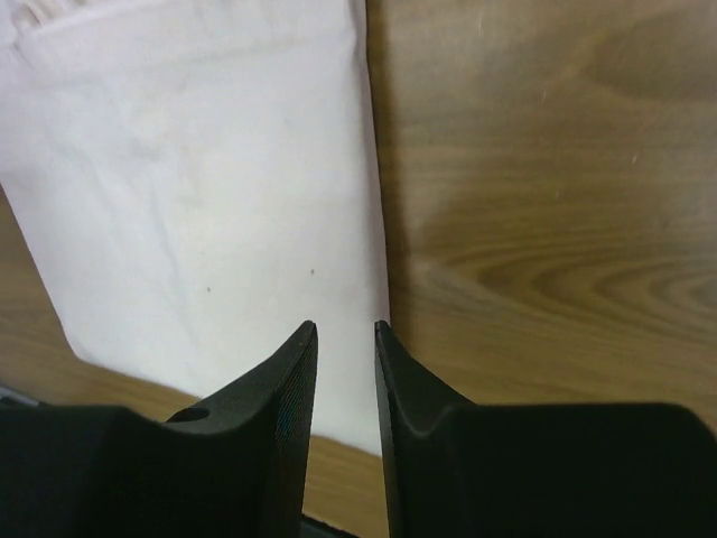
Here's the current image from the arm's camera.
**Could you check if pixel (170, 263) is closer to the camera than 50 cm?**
Yep.

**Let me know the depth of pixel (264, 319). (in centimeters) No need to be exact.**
Roughly 21 cm.

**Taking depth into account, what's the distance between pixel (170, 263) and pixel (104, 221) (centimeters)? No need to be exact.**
Roughly 6 cm.

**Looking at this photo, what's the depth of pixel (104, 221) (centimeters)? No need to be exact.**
Roughly 25 cm.

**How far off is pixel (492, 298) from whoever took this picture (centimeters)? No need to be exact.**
Roughly 17 cm.

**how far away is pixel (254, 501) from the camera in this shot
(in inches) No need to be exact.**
Roughly 3 in.

